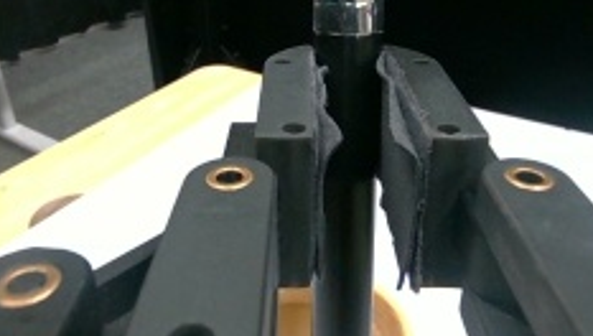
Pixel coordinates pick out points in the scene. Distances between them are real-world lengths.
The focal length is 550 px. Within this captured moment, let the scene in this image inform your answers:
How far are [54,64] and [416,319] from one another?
7.415 feet

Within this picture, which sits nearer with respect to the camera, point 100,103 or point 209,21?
point 209,21

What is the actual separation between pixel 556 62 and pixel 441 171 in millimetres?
701

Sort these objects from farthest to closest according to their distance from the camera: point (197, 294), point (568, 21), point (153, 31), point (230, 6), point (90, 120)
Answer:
point (90, 120)
point (153, 31)
point (230, 6)
point (568, 21)
point (197, 294)

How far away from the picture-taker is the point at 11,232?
0.361m

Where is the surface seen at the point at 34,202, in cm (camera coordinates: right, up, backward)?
(-18.0, -2.3, -38.7)

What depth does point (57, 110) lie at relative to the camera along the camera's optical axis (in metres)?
1.880

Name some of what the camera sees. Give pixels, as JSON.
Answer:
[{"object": "silver ferrule", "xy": [347, 3]}]

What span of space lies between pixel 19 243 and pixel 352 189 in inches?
10.80

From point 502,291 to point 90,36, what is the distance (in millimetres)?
2667

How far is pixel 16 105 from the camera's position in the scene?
1.916 metres

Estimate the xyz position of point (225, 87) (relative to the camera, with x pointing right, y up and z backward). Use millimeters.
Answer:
(-69, 79, -536)

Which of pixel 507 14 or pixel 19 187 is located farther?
pixel 507 14

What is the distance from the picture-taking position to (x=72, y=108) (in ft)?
6.204

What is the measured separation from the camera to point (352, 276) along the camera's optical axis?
4.87 inches

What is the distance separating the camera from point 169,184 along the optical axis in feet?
1.229

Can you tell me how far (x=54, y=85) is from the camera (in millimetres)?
2050

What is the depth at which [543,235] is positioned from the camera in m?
0.061
